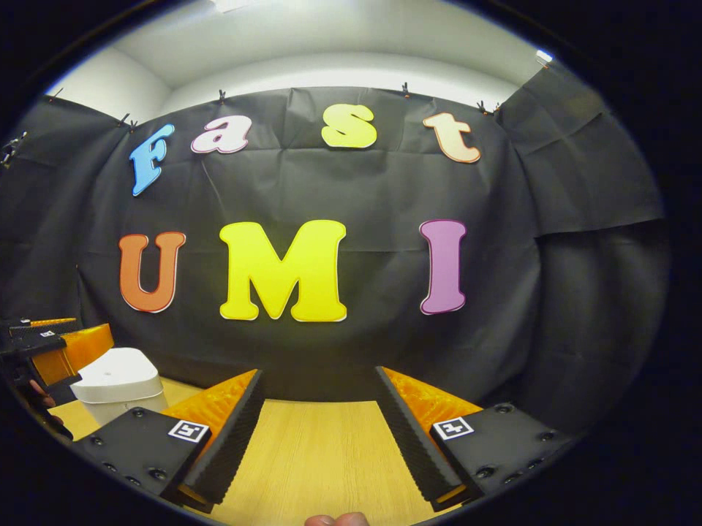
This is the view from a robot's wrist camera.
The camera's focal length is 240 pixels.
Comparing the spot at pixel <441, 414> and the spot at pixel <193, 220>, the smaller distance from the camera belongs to the spot at pixel <441, 414>.
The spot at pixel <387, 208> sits 63.5 centimetres from the camera.
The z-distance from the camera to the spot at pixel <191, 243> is 56.4 centimetres.
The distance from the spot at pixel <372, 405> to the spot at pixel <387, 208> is 68.7 centimetres.
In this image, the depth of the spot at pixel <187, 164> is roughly 57.6 centimetres.
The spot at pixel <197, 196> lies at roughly 58.0 centimetres from the camera.
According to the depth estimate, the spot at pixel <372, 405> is 61.6 centimetres from the camera.
